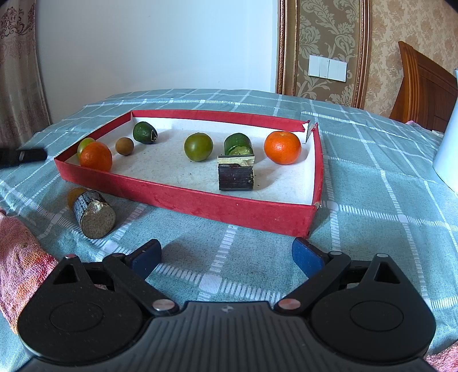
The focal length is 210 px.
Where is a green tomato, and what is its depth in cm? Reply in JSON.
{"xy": [198, 147], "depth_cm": 24.3}
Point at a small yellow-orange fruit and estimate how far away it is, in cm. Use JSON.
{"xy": [75, 195], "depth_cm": 17.1}
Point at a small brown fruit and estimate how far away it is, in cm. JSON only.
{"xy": [124, 146], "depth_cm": 26.2}
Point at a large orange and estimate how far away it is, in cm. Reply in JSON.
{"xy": [96, 157], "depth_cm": 21.4}
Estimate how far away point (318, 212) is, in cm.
19.0
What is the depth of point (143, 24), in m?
0.664
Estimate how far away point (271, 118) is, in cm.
29.7
